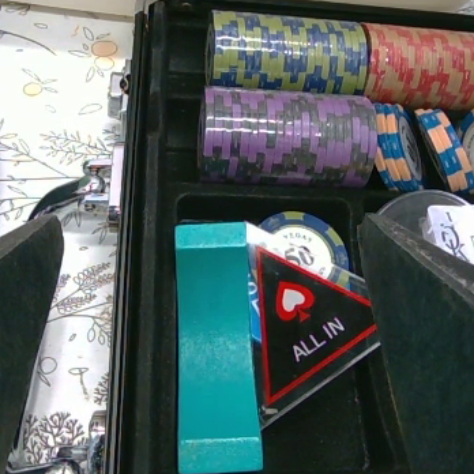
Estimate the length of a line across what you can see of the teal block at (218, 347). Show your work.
Physical span ~ 2.4 cm
Edges: (179, 349), (251, 347)
Apparent span = sqrt((251 - 179)**2 + (349 - 347)**2) = 72 px
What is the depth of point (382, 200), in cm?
21.3
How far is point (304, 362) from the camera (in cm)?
18.4
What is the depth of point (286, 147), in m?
0.201
